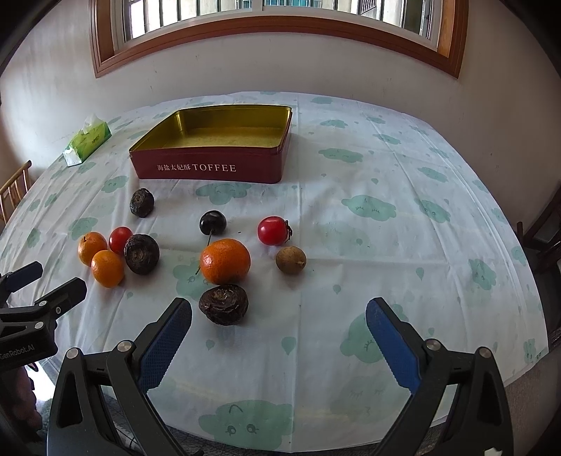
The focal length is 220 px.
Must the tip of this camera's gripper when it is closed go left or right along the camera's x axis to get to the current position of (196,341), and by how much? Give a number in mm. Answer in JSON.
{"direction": "left", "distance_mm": 67}

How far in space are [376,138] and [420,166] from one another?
0.11m

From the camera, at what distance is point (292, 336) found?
156mm

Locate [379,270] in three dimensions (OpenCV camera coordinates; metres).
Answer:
(0.098, 0.031, 0.195)

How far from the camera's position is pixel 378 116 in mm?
487

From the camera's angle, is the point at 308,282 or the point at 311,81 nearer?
the point at 308,282

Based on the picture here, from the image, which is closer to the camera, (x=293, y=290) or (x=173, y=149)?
(x=293, y=290)

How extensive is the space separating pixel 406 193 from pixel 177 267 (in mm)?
310

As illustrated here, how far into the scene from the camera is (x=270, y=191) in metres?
0.26

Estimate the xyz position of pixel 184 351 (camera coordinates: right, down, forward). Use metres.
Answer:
(-0.076, 0.090, 0.144)

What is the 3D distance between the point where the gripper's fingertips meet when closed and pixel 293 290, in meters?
0.05

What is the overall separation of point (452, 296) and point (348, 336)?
13.2 cm

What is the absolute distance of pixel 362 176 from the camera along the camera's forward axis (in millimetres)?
290

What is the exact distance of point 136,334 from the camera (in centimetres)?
14.6

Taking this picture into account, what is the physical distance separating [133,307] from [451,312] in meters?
0.32

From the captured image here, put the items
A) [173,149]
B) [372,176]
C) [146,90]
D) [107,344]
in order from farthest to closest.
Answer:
1. [146,90]
2. [372,176]
3. [173,149]
4. [107,344]

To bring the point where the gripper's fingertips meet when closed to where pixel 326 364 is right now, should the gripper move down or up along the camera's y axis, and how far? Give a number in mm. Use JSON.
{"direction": "down", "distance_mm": 59}

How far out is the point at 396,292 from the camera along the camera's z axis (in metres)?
0.18

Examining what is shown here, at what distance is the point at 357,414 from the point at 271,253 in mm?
162

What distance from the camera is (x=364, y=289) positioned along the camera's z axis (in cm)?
18.1

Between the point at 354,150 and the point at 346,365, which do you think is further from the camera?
the point at 354,150

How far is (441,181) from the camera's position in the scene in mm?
307

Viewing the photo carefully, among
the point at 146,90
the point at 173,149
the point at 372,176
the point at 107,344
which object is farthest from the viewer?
the point at 146,90

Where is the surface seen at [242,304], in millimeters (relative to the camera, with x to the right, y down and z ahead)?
(-27, 48, 151)

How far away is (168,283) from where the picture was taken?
0.18 meters

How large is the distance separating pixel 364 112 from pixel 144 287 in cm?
62.2

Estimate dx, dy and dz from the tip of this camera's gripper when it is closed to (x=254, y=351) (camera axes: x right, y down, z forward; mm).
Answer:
(-21, 49, 18)
